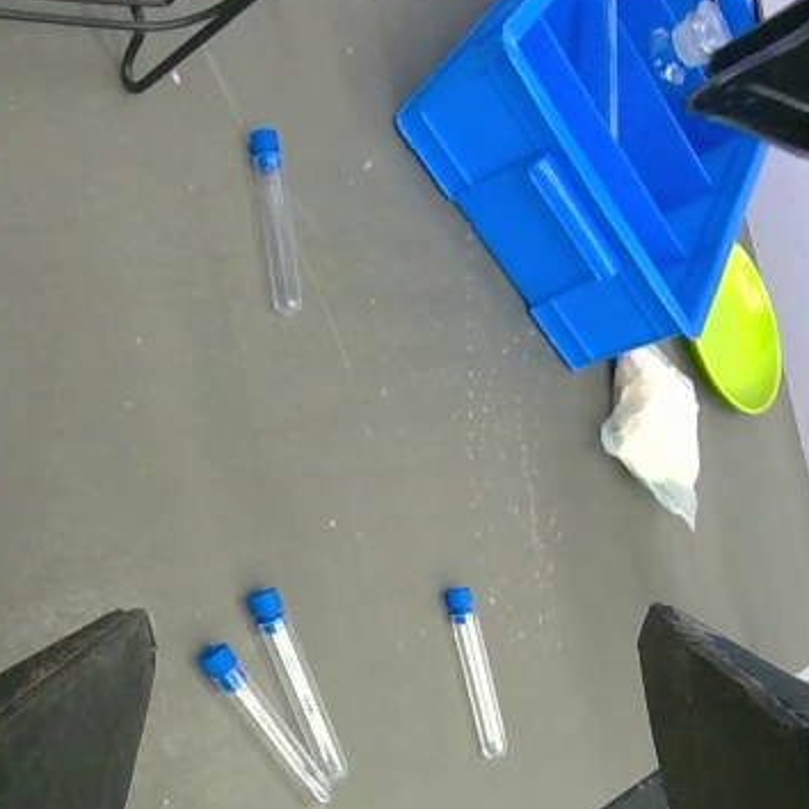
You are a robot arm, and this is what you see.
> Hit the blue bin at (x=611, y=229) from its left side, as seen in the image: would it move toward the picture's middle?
no
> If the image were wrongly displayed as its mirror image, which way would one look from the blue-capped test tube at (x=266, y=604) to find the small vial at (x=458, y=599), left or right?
left
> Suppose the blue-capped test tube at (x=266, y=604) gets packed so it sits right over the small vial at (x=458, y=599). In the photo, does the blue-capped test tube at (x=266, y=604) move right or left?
right
